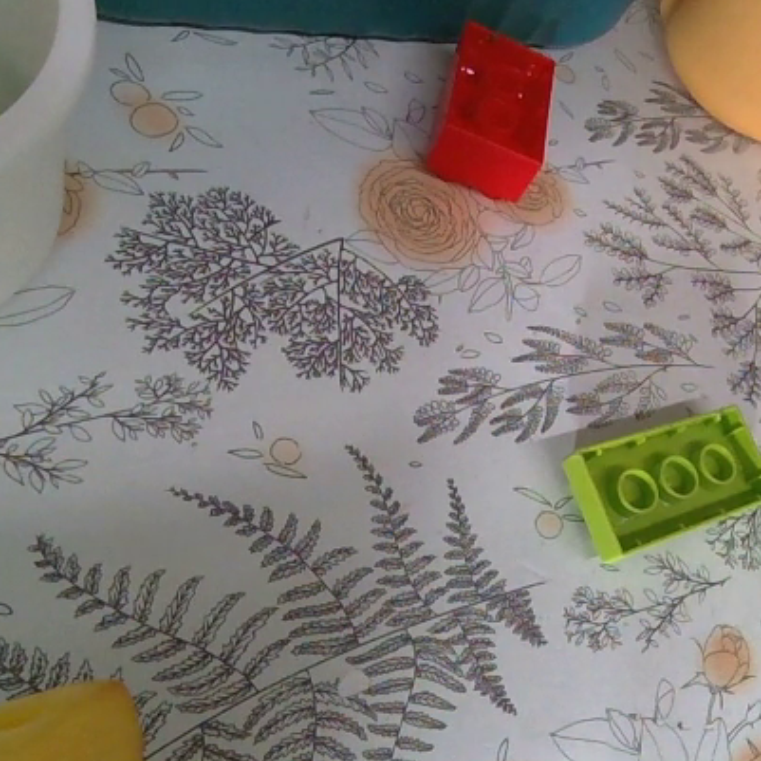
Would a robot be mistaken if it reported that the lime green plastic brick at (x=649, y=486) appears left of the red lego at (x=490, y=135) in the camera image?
yes

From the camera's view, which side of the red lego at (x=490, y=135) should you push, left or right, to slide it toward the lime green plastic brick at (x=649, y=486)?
left

